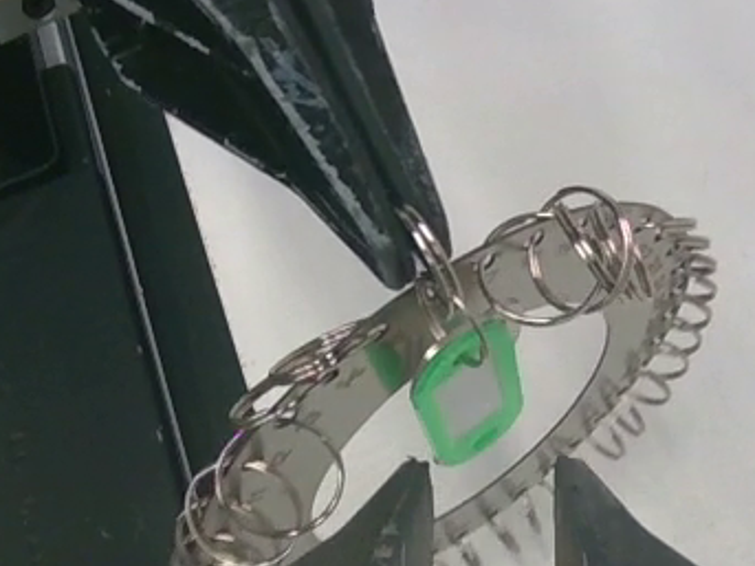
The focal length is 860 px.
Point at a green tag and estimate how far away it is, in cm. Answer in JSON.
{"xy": [465, 399], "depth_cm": 15.7}
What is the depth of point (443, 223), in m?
0.138
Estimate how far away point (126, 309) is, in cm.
36.8
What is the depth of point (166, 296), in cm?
37.5
